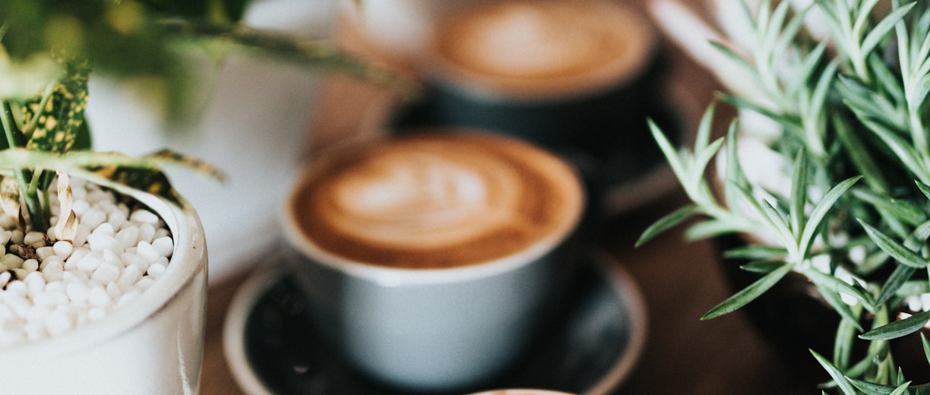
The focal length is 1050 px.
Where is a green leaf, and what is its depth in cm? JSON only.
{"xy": [748, 293], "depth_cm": 27.8}
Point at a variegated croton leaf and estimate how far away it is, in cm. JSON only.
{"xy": [154, 175], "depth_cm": 28.7}
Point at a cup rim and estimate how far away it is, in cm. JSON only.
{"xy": [430, 273], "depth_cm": 35.1}
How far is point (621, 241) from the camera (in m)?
0.464
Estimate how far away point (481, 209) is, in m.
0.392
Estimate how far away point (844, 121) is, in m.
0.309
